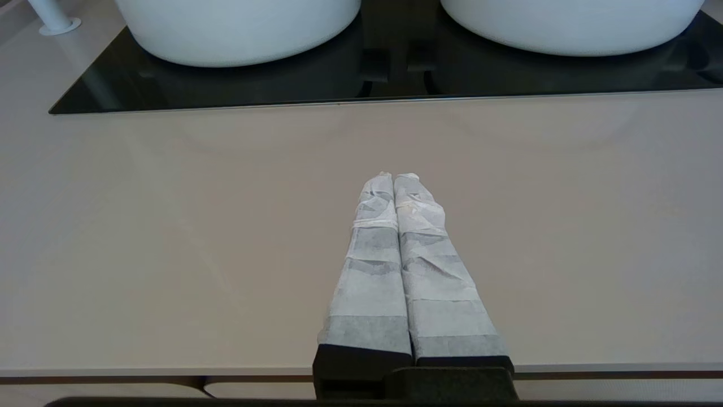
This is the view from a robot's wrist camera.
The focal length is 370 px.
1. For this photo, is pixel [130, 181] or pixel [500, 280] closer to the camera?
From the camera's viewpoint, the closer of pixel [130, 181] and pixel [500, 280] is pixel [500, 280].
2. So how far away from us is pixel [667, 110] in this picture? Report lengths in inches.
The estimated depth of pixel [667, 110] from the camera is 14.4 in.
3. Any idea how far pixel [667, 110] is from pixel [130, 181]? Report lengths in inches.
Pixel [130, 181] lies at a distance from pixel [667, 110] of about 20.7 in.
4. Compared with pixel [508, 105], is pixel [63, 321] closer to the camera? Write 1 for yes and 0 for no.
1
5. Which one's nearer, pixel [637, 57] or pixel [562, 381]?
Of pixel [562, 381] and pixel [637, 57], the one nearer the lens is pixel [562, 381].
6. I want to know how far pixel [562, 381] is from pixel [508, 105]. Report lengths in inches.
From pixel [562, 381] to pixel [508, 105] it is 10.6 in.
